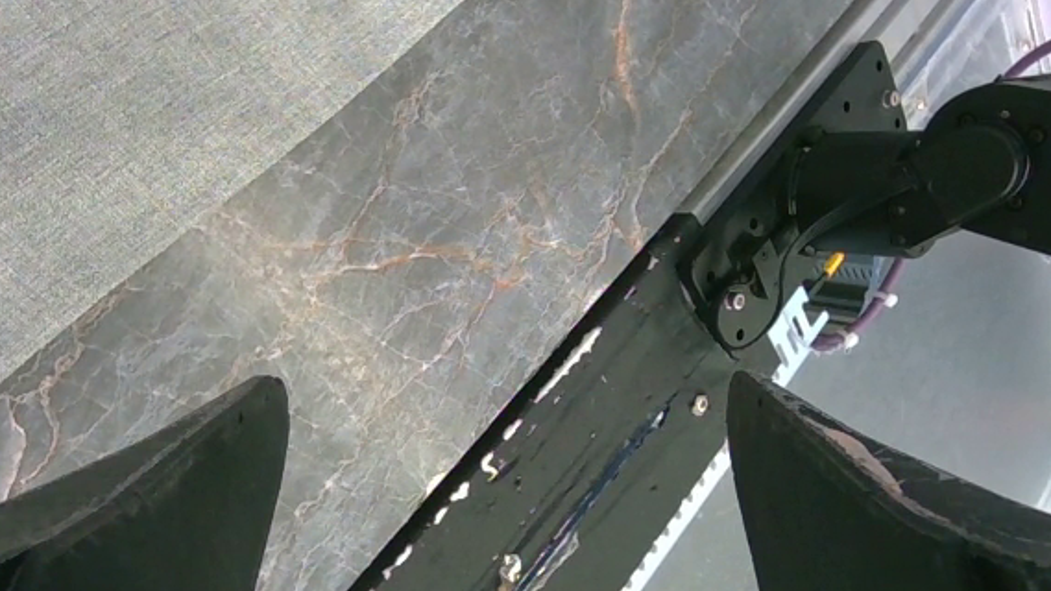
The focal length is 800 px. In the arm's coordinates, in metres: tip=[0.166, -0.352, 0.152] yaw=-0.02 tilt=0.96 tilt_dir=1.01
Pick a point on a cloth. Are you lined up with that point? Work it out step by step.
Cloth: at (47, 34)
Where the gripper would land if lowered straight down: (251, 313)
Error right in the picture ≈ -0.056 m
Error up in the picture ≈ 0.083 m
Picture right, in the arm's axes = (cos(yaw), sin(yaw)) = (cos(-0.02), sin(-0.02)) = (1.000, -0.020)
Picture up, in the arm's axes = (-sin(yaw), cos(yaw)) = (0.020, 1.000)
Move = error right × picture right + error up × picture up = -0.056 × (1.000, -0.020) + 0.083 × (0.020, 1.000) = (-0.054, 0.084) m
Goal = tip + move = (0.166, -0.352) + (-0.054, 0.084) = (0.112, -0.268) m
Length of the move = √((-0.054)² + 0.084²) = 0.100 m
Lined up (within 0.02 m)? 0.100 ≥ 0.02, so no
